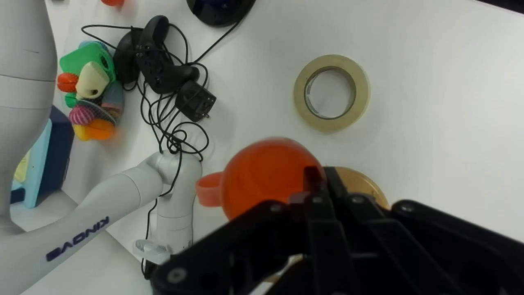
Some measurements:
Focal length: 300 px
**Question:** Suppose a cable pulls the orange cup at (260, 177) and the tape roll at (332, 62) toward the lens at the same speed. Does the tape roll arrive first?
**Answer:** no

**Question:** If a horizontal line sweeps down the photo from its top edge, which would it touch first, the tape roll or the orange cup?
**Answer:** the tape roll

